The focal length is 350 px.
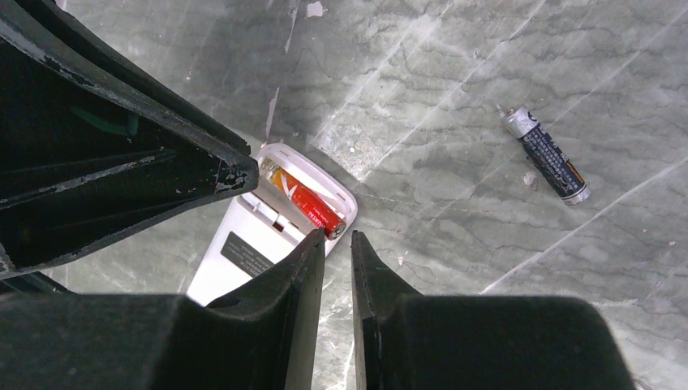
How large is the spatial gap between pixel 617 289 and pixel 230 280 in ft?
0.596

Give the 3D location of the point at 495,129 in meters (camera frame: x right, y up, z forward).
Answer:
(0.057, 0.025, 0.139)

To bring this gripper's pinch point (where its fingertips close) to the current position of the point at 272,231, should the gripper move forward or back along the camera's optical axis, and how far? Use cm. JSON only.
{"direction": "forward", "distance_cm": 2.2}

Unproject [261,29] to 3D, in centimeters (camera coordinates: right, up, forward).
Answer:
(-3.9, 7.3, 15.6)

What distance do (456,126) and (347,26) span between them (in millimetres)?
60

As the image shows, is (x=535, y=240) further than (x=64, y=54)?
Yes

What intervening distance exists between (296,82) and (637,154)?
13.7 centimetres

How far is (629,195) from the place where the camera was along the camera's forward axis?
5.15 inches

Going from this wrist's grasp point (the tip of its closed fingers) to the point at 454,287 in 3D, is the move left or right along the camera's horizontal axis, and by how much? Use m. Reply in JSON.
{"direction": "right", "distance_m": 0.056}

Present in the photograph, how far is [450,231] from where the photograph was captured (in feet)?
0.521

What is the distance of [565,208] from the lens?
140mm

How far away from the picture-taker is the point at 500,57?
130 millimetres

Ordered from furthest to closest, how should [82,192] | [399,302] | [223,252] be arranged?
1. [223,252]
2. [82,192]
3. [399,302]

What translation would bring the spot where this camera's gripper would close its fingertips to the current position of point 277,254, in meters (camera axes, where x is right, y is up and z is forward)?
(-0.030, -0.011, 0.024)

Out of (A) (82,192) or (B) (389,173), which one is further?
(B) (389,173)

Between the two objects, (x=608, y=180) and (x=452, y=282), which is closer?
(x=608, y=180)

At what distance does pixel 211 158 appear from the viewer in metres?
0.129

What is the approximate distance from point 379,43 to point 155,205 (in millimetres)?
106

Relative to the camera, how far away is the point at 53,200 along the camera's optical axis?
4.24 inches

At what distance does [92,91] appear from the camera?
0.094 m

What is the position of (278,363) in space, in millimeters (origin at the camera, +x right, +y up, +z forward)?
(-12, -29, 60)

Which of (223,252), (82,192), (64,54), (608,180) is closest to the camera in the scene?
(64,54)

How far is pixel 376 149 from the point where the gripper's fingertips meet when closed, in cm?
4.3

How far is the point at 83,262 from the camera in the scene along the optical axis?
263mm

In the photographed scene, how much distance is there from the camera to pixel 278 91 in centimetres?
16.3

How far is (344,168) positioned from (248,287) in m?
0.090

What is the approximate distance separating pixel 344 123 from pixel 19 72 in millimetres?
107
